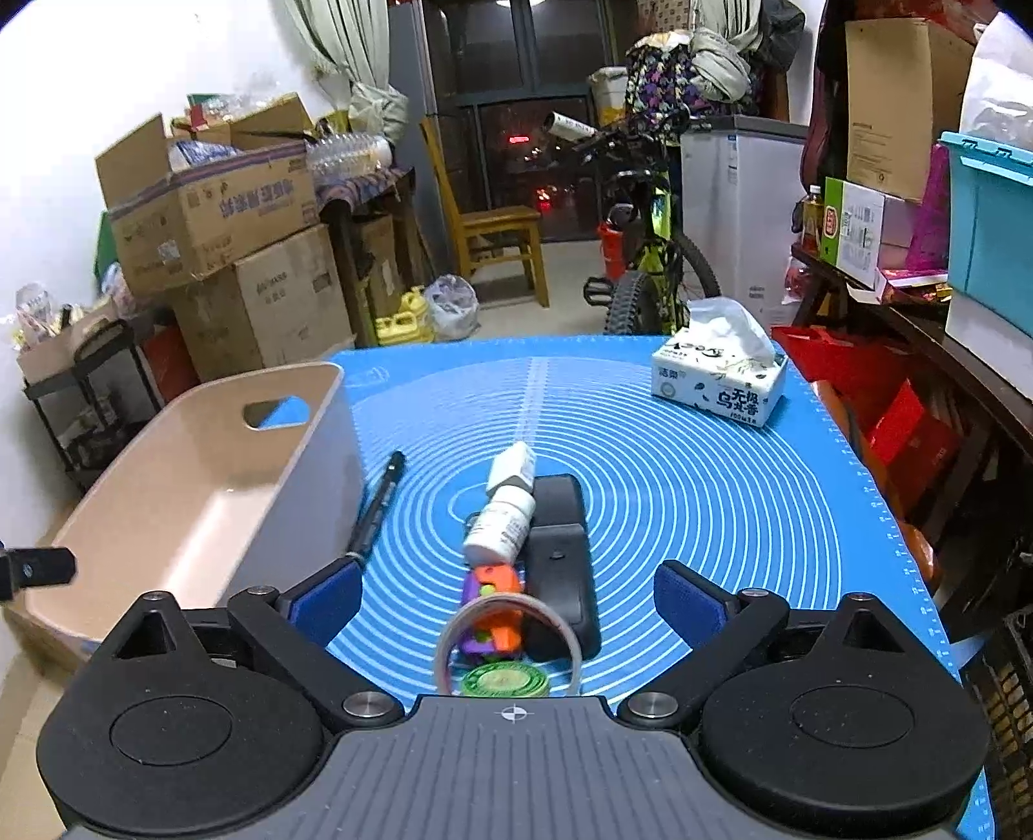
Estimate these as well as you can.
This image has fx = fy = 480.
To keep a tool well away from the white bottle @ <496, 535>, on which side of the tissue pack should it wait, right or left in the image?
right
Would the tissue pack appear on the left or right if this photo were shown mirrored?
left
